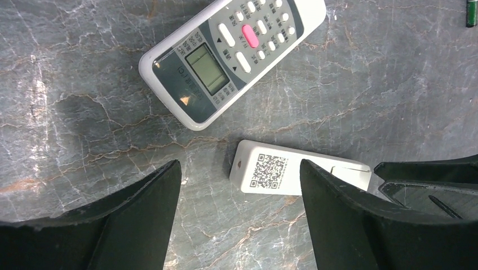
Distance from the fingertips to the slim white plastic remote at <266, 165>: 33 mm.
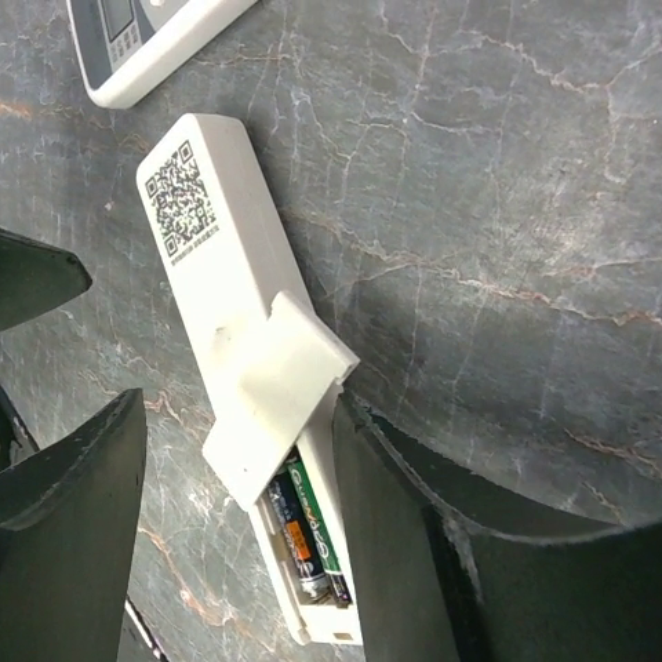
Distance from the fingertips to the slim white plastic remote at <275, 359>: 14 mm.
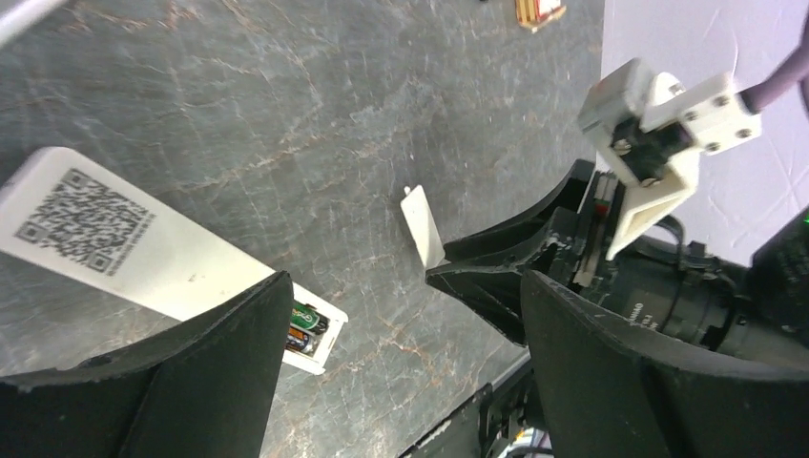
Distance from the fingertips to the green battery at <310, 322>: 82 mm.
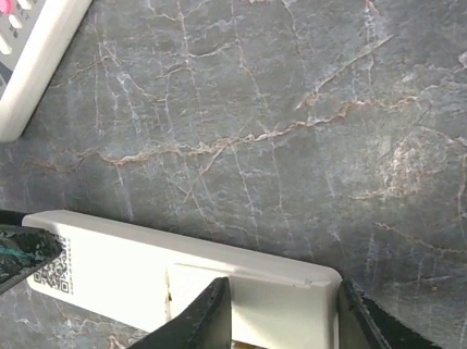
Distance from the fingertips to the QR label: 114 mm.
